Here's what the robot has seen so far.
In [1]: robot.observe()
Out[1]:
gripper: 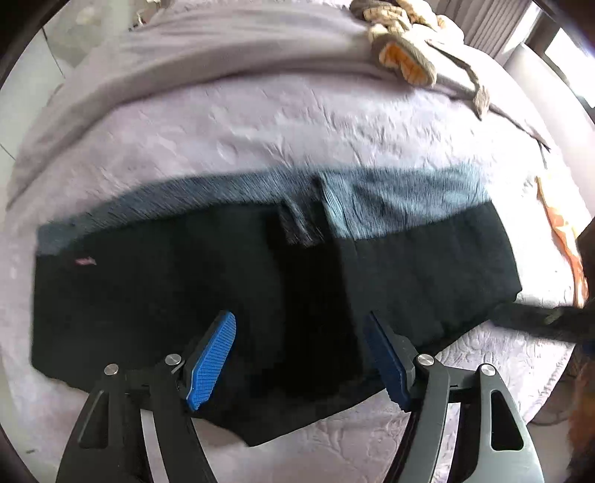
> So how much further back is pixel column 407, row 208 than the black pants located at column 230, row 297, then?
0.034 meters
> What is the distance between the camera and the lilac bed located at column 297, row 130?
0.214 meters
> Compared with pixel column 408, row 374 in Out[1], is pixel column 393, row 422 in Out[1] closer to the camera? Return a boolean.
False
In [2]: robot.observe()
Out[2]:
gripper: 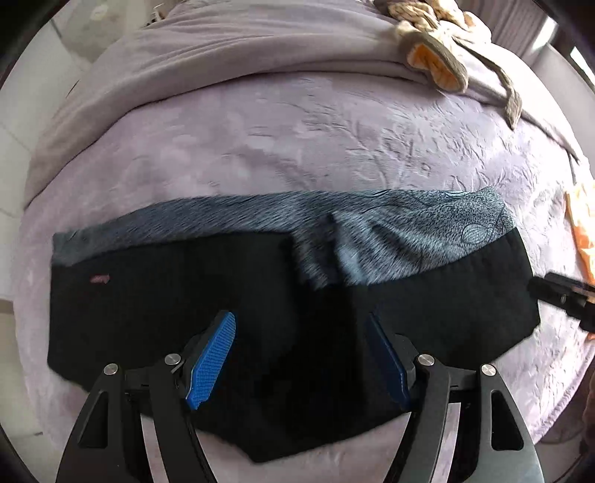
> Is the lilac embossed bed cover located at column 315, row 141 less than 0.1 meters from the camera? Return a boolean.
False
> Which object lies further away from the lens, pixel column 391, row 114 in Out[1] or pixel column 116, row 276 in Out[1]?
Pixel column 391, row 114 in Out[1]
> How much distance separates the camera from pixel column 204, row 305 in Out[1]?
0.152 meters
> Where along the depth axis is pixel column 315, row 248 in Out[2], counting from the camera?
0.160 meters
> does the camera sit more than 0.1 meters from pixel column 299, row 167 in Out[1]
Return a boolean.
True
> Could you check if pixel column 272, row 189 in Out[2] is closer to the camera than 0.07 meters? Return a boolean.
False
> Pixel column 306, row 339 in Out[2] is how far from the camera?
0.146 meters
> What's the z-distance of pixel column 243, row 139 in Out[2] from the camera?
0.203 meters
